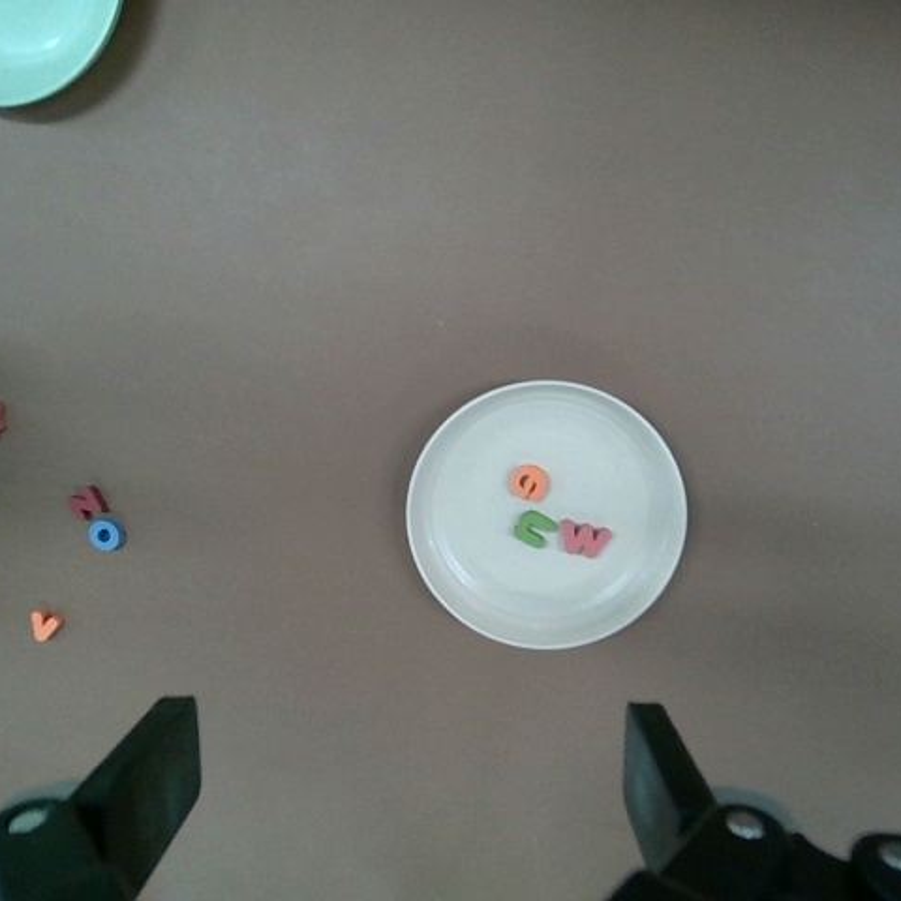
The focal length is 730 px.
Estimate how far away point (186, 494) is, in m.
0.570
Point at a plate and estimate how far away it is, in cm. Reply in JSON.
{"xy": [526, 595], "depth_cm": 55.1}
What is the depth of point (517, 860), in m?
0.602
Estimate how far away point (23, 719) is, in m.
0.627
